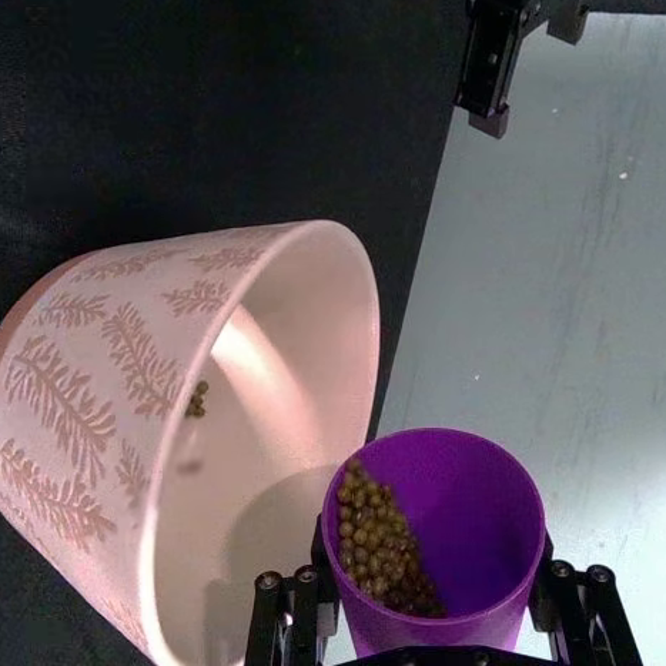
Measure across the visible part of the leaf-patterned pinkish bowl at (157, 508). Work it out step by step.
Real size ~ 10.1 cm
Edges: (81, 593), (254, 227)
Size in pixels = sqrt((254 - 81)**2 + (593 - 227)**2) = 405 px
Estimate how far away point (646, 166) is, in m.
0.782
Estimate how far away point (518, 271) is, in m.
0.810
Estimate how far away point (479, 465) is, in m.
0.160
